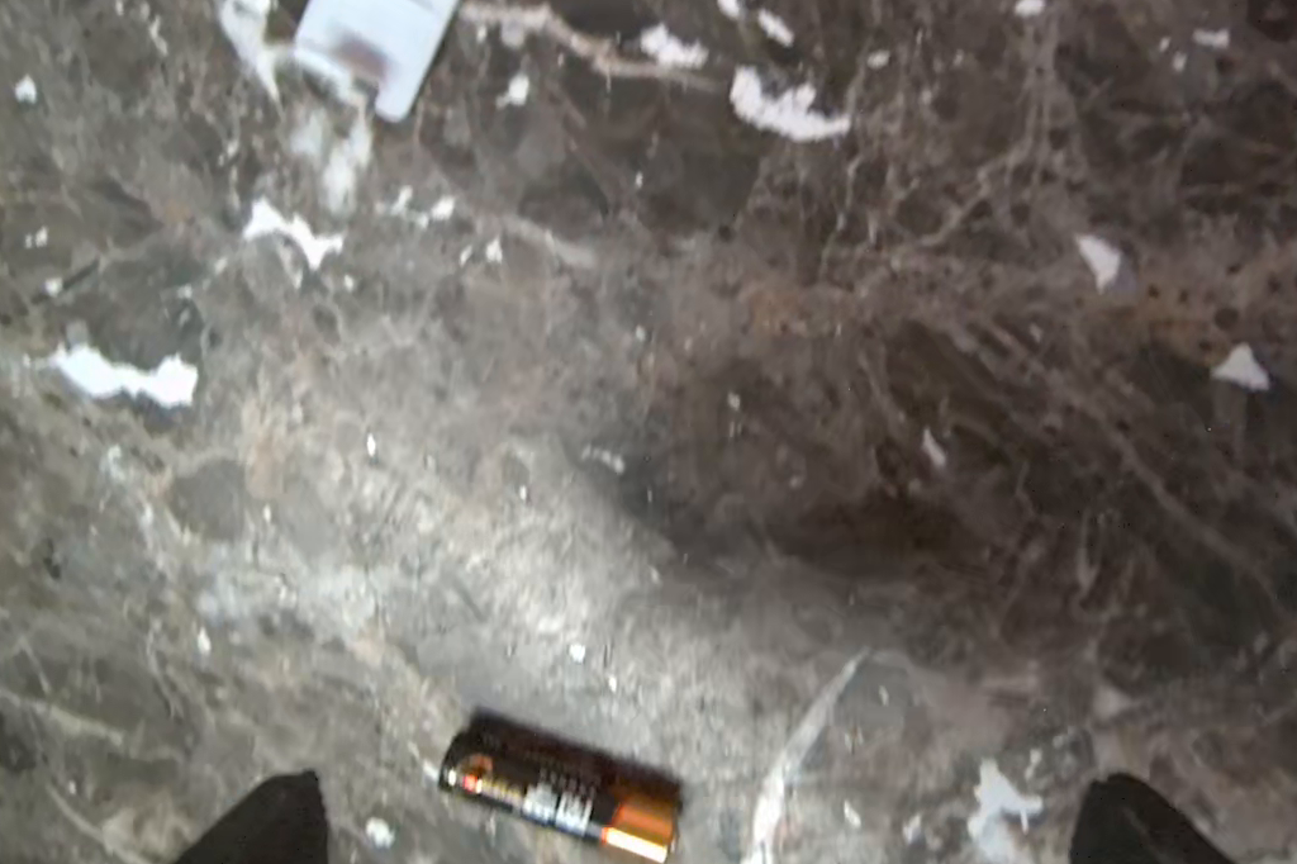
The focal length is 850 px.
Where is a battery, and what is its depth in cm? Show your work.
Pixel: (597, 798)
Endpoints: (450, 746), (675, 826)
Apparent span = √((675 - 450)² + (826 - 746)²) = 239 px
Actual span ≈ 4.2 cm
Depth = focal length · actual span / apparent span = 850 · 4.2 / 239 = 14.9 cm
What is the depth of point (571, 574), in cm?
15.7
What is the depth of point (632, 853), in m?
0.149
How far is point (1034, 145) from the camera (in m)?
0.143
